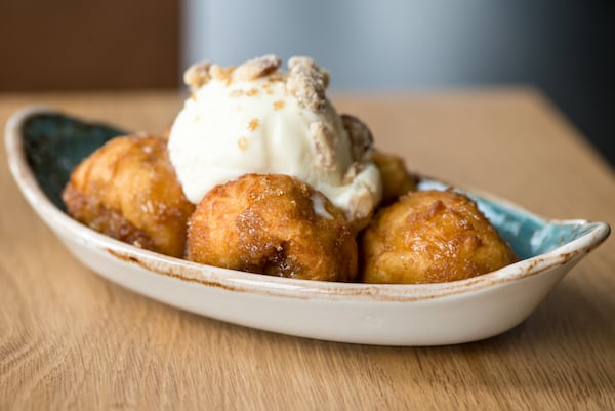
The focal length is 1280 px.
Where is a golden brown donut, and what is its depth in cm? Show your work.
Location: (273, 230)
Opposite edges: (191, 217), (355, 244)
Size in pixels = √((355 − 191)² + (244 − 217)²) = 166 px
Actual size ≈ 5.6 cm
Depth = focal length × actual size / size in pixels = 1280 × 5.6 / 166 = 43.2 cm
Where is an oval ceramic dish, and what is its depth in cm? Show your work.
Location: (288, 296)
Opposite edges: (26, 198), (534, 304)
Size in pixels = √((534 − 26)² + (304 − 198)²) = 519 px
Actual size ≈ 17.2 cm
Depth = focal length × actual size / size in pixels = 1280 × 17.2 / 519 = 42.4 cm
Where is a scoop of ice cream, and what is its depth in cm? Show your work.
Location: (271, 133)
Opposite edges: (182, 109), (375, 166)
Size in pixels = √((375 − 182)² + (166 − 109)²) = 201 px
Actual size ≈ 7.2 cm
Depth = focal length × actual size / size in pixels = 1280 × 7.2 / 201 = 45.9 cm
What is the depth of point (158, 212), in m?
0.462
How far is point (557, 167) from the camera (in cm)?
65.3
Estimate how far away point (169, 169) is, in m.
0.472
